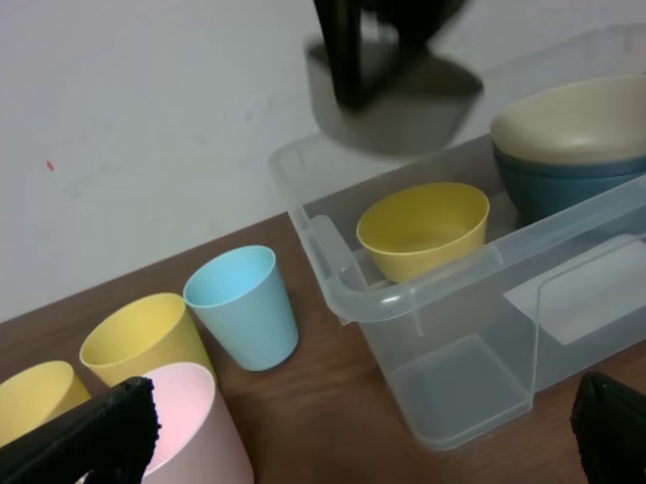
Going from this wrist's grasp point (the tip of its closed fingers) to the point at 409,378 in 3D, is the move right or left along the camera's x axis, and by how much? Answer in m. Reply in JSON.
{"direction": "right", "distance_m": 0.038}

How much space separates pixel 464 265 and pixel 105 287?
1.816 ft

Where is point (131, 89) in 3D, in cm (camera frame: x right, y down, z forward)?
(-22.4, -17.9, 52.9)

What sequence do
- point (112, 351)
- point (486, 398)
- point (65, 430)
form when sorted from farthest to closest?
point (112, 351) > point (486, 398) > point (65, 430)

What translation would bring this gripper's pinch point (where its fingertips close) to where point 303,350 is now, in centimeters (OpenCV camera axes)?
(-2.2, 5.8, 27.9)

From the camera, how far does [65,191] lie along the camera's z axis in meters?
0.56

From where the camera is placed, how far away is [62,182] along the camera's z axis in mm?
559

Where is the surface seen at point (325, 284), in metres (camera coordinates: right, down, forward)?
(0.001, 0.019, 0.198)

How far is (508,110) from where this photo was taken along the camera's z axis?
0.42m

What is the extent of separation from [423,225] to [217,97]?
30.6 cm

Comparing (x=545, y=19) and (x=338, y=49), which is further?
(x=545, y=19)

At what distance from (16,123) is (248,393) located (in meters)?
0.42

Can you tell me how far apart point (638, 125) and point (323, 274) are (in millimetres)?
366

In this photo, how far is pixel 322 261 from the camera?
0.709 ft

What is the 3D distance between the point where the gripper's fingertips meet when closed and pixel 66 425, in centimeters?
5.3

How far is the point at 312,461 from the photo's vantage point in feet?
0.93

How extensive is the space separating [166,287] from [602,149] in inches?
19.83

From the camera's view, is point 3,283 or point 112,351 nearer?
point 112,351

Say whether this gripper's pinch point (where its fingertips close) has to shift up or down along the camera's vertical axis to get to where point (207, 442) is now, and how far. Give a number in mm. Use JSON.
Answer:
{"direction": "down", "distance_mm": 69}

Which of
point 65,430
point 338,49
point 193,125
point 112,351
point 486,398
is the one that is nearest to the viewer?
point 65,430

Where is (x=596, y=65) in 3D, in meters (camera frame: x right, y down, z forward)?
(0.287, -0.185, 0.433)

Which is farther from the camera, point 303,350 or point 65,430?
point 303,350

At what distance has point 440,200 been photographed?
0.41 meters

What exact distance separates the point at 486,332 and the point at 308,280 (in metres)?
0.27

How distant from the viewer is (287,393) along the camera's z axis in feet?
1.11

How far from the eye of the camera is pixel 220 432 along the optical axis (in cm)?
23.9

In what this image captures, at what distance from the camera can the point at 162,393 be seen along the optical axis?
27.6 cm
